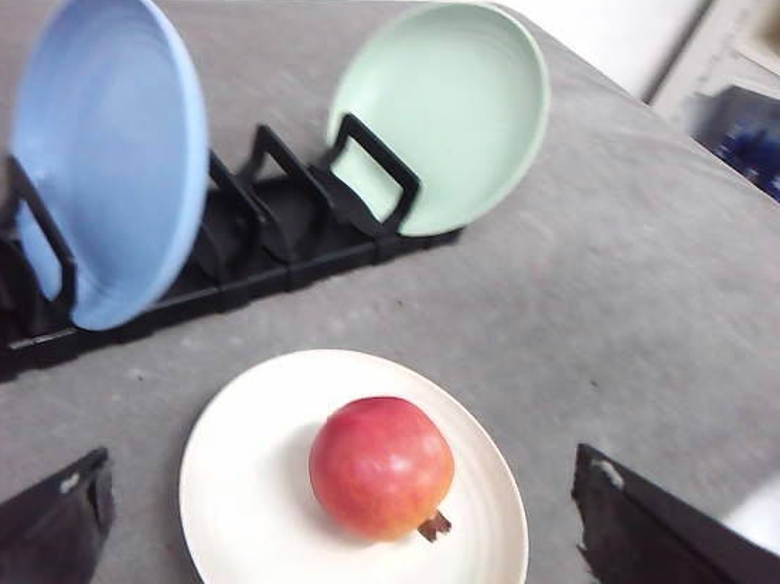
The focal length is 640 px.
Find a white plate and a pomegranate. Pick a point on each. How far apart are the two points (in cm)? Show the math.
White plate: pixel (258, 569), depth ≈ 35.0 cm
Pomegranate: pixel (382, 465), depth ≈ 33.9 cm
Gap in the image plane ≈ 8.9 cm
Depth gap = 35.0 − 33.9 = 1.1 cm
Total distance = √(gap in the image plane² + depth gap²) = √(8.9² + 1.1²) = 9.0 cm
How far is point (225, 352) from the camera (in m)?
0.450
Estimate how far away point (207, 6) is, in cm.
80.3
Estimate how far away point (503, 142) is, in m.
0.529
